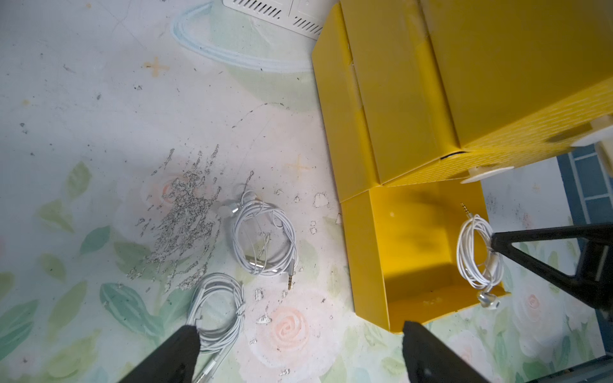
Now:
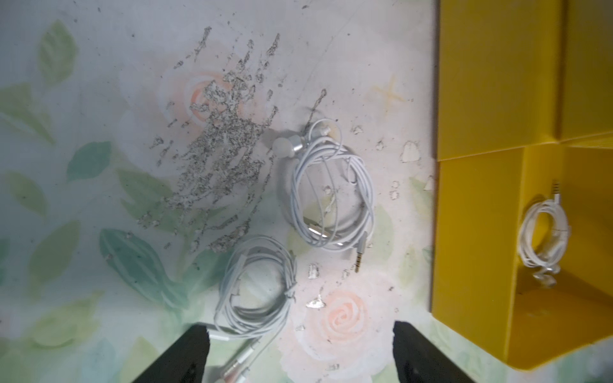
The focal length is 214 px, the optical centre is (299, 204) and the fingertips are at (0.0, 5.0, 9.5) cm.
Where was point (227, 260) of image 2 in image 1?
[192, 294]
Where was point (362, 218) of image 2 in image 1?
[289, 250]
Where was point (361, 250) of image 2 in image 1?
[291, 273]
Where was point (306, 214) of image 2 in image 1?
[247, 253]
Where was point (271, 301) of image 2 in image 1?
[227, 322]
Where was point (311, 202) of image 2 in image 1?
[251, 244]
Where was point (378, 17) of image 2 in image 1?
[283, 123]
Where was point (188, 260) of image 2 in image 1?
[163, 298]
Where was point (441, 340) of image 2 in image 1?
[375, 338]
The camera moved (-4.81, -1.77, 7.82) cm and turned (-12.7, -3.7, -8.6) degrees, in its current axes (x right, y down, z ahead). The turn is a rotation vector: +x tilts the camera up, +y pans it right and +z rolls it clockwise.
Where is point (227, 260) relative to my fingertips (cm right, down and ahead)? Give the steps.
Same point in image 1: (192, 294)
Lens distortion: small, but non-square pixels can throw off triangulation
Depth by eye ≈ 14.7 cm
Right of the camera ≈ -4.9 cm
Down from the camera ≈ 3.5 cm
Offset = (right, down, depth) − fingertips = (-4.9, 3.5, 14.7) − (0.0, 5.0, 9.5) = (-4.9, -1.5, 5.2) cm
Would the fingertips close on that exact spot? no
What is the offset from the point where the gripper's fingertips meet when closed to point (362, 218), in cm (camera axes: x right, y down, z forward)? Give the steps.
Same point in image 1: (289, 250)
Lens distortion: small
Without the rotation = (289, 250) rotated by (12.7, 3.7, 8.6) degrees = (300, 201)
Shift in x = 300 − 362 = -62 px
Pixels from centre = 300 − 299 = 1 px
Depth = (focal length × move right − pixels from centre × move ahead) / shift = (214 × (-4.81) − 1 × 7.82) / (-62) = (-1029.34 − 7.82) / (-62) = -1037.16 / (-62) = 16.7 cm
Right of the camera = (x − centre x) × depth / focal length = (362 − 299) × 16.7 / 214 = 4.9 cm
Down from the camera = (y − centre y) × depth / focal length = (218 − 204) × 16.7 / 214 = 1.1 cm
Offset = (right, down, depth) − fingertips = (4.9, 1.1, 16.7) − (0.0, 5.0, 9.5) = (4.9, -3.9, 7.2) cm
Would the fingertips close on that exact spot? no
